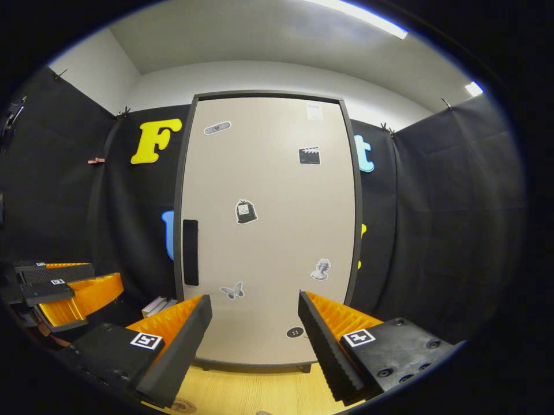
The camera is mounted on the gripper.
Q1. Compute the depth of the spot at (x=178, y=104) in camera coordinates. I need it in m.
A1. 0.858 metres

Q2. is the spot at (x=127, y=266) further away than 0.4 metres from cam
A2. yep

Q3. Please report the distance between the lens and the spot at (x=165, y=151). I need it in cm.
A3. 79.6 centimetres

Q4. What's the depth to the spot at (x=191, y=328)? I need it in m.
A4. 0.082 metres

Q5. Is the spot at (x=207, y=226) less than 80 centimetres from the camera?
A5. yep

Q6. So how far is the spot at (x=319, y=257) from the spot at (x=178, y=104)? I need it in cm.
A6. 119.3 centimetres

